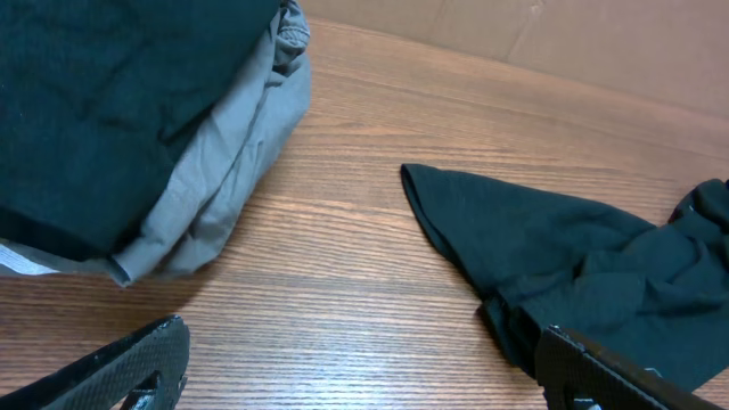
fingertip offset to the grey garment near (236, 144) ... 67 mm left / 17 mm up / 116 mm forward.
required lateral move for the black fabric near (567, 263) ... Right.
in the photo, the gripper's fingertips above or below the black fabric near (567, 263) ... Below.
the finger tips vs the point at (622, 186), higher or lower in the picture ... Lower.
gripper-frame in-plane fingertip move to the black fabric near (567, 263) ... 174 mm right / 112 mm down.
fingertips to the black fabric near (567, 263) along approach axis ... 192 mm.
